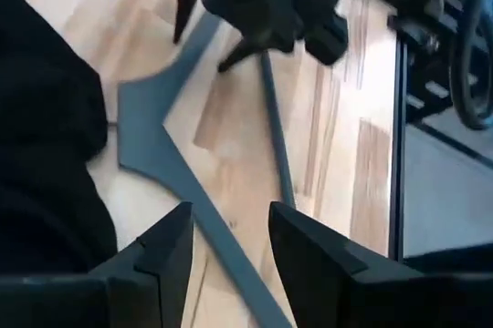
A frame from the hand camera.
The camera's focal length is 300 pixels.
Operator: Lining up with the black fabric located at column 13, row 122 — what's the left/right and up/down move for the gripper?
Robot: It needs 5.0 inches to the left and 0.8 inches up.
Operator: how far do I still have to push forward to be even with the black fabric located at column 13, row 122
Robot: 3.1 inches.
